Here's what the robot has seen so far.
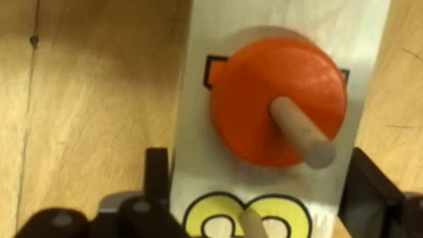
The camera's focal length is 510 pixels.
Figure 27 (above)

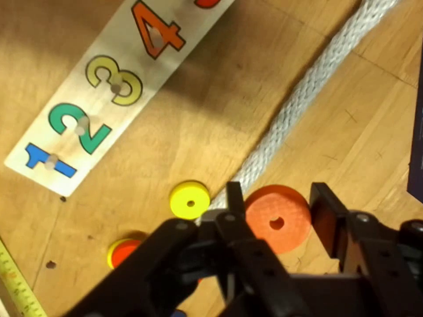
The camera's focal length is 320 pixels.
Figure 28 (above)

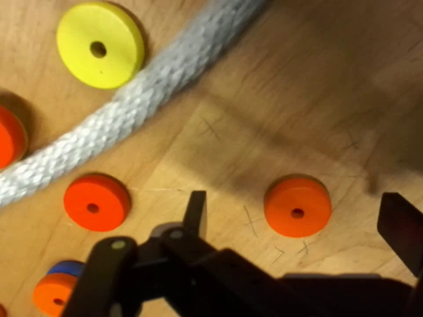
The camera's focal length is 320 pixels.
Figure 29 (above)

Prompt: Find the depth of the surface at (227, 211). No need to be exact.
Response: about 193 millimeters

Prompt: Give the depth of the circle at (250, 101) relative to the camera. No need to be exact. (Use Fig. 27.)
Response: about 141 millimeters

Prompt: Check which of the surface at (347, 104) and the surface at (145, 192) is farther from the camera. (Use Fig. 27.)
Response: the surface at (347, 104)

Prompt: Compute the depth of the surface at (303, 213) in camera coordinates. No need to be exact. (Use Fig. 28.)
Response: about 164 millimeters

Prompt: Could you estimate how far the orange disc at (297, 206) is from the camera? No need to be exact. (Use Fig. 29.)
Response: about 173 millimeters

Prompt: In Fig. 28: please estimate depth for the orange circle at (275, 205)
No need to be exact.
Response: about 164 millimeters

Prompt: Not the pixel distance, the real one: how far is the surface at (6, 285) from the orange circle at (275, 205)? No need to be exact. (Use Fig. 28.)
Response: about 283 millimeters

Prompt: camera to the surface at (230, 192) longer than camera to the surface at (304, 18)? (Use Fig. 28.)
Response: no

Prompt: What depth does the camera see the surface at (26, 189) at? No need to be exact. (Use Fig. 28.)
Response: about 273 millimeters

